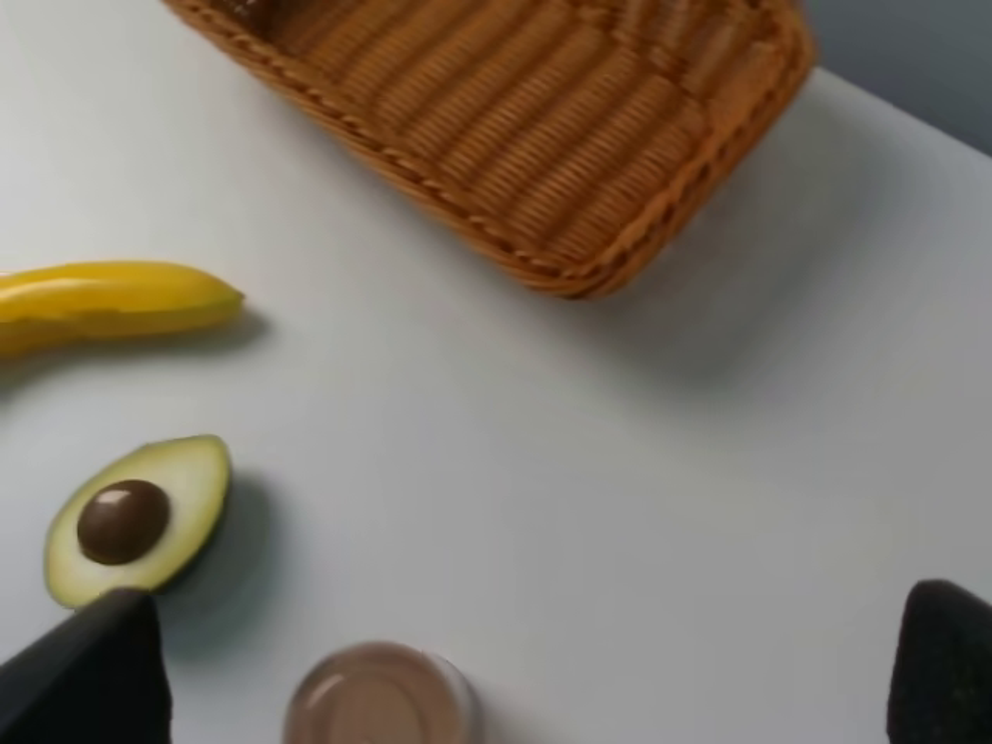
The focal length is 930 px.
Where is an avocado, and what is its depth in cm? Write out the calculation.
Location: (132, 527)
Opposite edges: (47, 539), (224, 502)
Size in the image = sqrt((224 - 47)^2 + (539 - 502)^2) = 181 px
Real size: about 7.6 cm
Distance = focal length * real size / size in the image = 930 * 7.6 / 181 = 39.0 cm
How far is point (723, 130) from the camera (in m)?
0.430
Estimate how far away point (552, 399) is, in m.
0.454
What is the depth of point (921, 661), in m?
0.112
